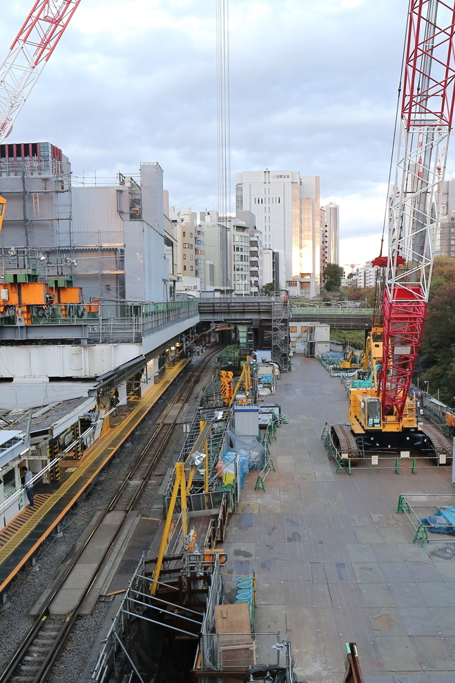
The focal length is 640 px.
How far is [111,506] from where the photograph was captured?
19.2 m

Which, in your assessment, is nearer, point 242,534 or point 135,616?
point 135,616

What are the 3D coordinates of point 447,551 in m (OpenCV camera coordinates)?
(4.84, 4.63, 13.56)

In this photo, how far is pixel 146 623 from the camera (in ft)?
40.3

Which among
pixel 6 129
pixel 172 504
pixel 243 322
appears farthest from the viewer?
pixel 243 322

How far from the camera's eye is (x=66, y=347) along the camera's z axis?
21.2 metres

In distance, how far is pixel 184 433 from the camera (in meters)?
27.0

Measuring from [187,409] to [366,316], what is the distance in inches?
1123

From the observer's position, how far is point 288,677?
8.06 m

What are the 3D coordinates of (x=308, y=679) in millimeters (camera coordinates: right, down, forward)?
(1210, 5040, 9128)

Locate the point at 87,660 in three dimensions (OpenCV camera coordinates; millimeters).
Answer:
(-2489, 5641, 11054)

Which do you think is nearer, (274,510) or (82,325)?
(274,510)

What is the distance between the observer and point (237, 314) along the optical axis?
49.6m

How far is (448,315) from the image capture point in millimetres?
51286

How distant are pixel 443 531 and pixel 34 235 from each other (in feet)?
113

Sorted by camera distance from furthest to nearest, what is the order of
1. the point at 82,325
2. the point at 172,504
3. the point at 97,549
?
the point at 82,325, the point at 97,549, the point at 172,504

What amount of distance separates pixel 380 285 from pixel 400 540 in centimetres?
1610

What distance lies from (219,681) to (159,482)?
1301cm

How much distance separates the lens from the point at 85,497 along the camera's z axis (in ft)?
65.4

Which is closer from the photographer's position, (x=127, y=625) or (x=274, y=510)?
(x=127, y=625)

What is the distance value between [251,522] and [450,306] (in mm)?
41114

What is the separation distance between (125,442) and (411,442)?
11.6 metres

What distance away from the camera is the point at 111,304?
2452 cm
